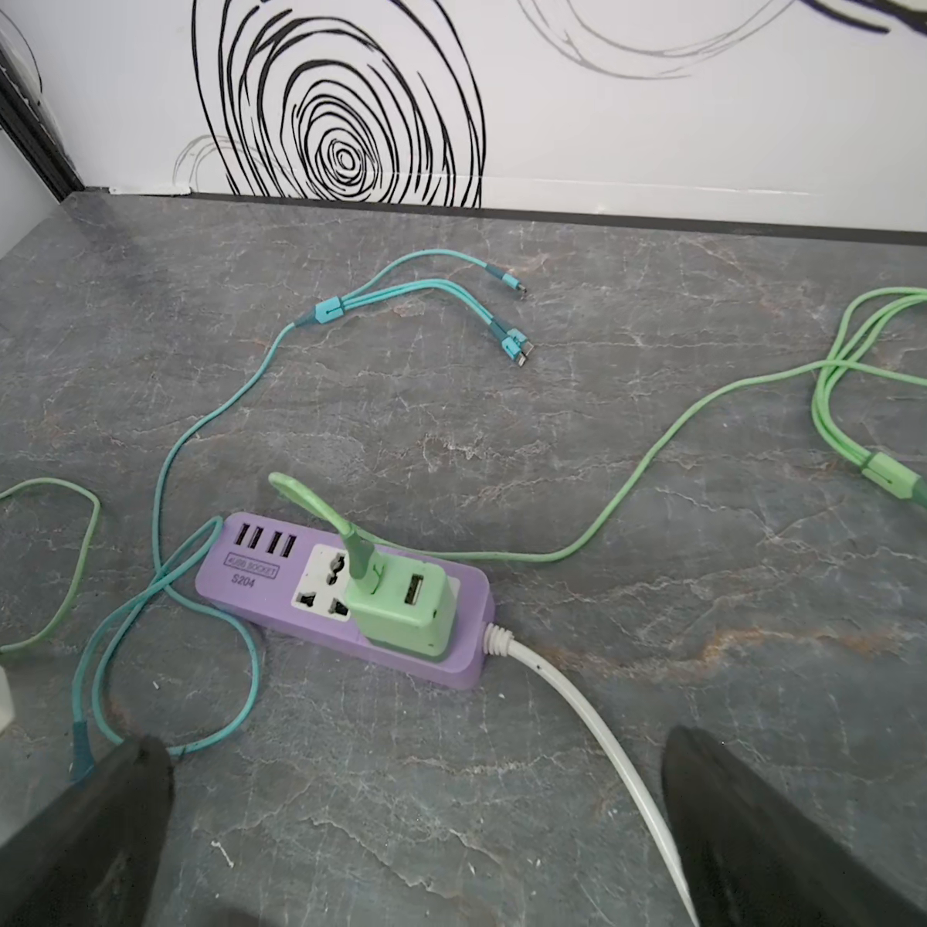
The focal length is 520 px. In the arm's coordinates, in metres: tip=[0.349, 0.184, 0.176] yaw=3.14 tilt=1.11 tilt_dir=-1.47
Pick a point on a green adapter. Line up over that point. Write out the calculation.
Green adapter: at (400, 605)
Where the gripper would land: (487, 817)
Offset right in the image ≈ -0.022 m
Offset up in the image ≈ 0.063 m
Image right, in the arm's axes = (cos(yaw), sin(yaw)) = (cos(3.14), sin(3.14)) = (-1.000, 0.002)
Image up, in the arm's axes = (-sin(yaw), cos(yaw)) = (-0.002, -1.000)
Move = offset right × image right + offset up × image up = -0.022 × (-1.000, 0.002) + 0.063 × (-0.002, -1.000) = (0.022, -0.063) m
New position = tip + move = (0.349, 0.184) + (0.022, -0.063) = (0.371, 0.121) m
Length of the move = √(0.022² + (-0.063)²) = 0.067 m
Lined up already (within 0.02 m)? 0.067 ≥ 0.02, so no
